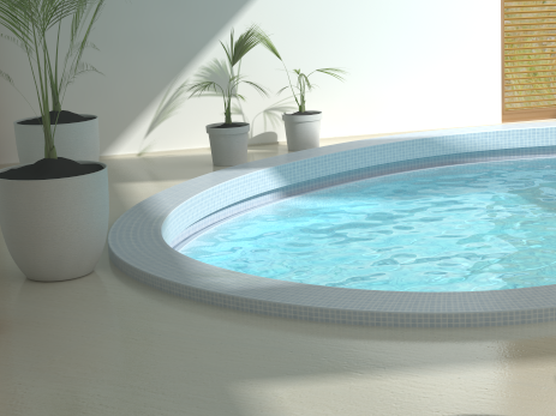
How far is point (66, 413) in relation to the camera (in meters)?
4.56

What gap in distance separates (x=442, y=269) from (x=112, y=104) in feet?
15.5

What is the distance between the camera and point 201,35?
10.9 m

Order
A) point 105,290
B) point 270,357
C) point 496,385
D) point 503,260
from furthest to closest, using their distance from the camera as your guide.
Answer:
point 503,260
point 105,290
point 270,357
point 496,385

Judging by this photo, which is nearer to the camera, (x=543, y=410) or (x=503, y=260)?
(x=543, y=410)

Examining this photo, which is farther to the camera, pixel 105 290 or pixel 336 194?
pixel 336 194

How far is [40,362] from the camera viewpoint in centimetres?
518

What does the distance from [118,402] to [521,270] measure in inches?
134

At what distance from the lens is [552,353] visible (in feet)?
15.9

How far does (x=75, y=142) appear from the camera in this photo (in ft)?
28.5

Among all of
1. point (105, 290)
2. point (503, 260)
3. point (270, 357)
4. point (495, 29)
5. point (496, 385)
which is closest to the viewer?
point (496, 385)

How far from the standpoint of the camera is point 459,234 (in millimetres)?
8159

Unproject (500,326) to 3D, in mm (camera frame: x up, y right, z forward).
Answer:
(-597, 1112, 5261)

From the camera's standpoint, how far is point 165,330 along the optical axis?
18.1 feet

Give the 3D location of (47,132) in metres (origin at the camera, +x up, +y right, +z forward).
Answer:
(0.45, -1.36, 6.52)

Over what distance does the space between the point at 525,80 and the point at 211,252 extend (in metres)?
12.6

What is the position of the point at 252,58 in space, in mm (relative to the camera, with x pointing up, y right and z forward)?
(1544, -252, 11022)

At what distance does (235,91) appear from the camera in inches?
435

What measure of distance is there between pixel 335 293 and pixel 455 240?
2.51 metres

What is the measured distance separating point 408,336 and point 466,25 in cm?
698

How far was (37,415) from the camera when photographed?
4558 mm

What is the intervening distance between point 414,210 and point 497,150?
2.50 metres
